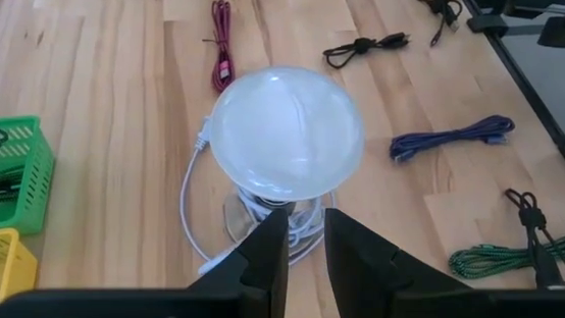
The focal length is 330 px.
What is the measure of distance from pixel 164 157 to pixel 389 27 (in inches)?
14.76

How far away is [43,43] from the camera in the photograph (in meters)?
0.440

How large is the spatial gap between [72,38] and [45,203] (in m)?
0.249

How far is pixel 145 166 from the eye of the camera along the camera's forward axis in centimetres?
36.0

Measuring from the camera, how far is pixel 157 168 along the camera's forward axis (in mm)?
359

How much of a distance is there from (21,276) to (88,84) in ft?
0.791

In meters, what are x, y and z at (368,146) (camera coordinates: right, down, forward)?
(0.101, -0.015, 0.391)

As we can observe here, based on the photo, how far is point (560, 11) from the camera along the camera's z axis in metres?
0.323

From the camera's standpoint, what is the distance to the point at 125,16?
0.475 m

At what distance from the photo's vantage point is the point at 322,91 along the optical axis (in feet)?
0.672

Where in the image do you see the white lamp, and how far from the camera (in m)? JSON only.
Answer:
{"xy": [286, 135], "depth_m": 0.190}

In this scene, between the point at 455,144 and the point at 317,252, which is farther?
the point at 455,144

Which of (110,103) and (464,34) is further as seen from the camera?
(464,34)

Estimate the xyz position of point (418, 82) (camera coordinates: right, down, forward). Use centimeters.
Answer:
(18.3, -10.3, 44.8)

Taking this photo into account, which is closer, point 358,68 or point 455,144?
point 455,144

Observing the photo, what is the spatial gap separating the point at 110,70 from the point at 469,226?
1.527 feet

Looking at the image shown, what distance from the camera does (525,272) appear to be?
328mm

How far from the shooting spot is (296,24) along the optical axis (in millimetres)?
488
